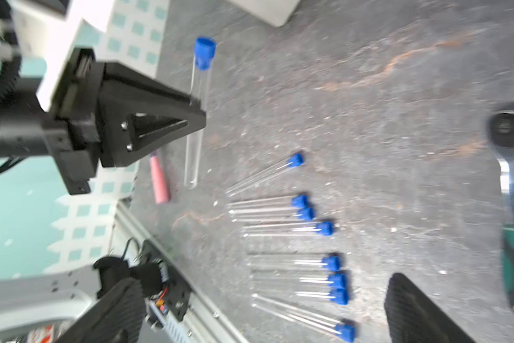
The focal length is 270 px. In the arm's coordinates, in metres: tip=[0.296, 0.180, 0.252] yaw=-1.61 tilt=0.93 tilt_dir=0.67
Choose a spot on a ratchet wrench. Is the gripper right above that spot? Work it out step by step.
Ratchet wrench: pixel (507, 125)
Going straight down, the gripper lands at: (421, 237)
Offset right in the image ≈ 0.075 m
Offset up in the image ≈ 0.091 m
Image right, in the arm's axes = (cos(yaw), sin(yaw)) = (cos(-1.61), sin(-1.61)) = (-0.039, -0.999)
Image up, in the arm's axes = (-sin(yaw), cos(yaw)) = (0.999, -0.039)
Move = offset right × image right + offset up × image up = 0.075 × (-0.039, -0.999) + 0.091 × (0.999, -0.039) = (0.088, -0.078) m
Target = tip + move = (0.296, 0.180) + (0.088, -0.078) = (0.384, 0.102) m
Distance to move = √(0.088² + (-0.078)²) = 0.118 m
Lined up (within 0.02 m)? 0.118 ≥ 0.02, so no
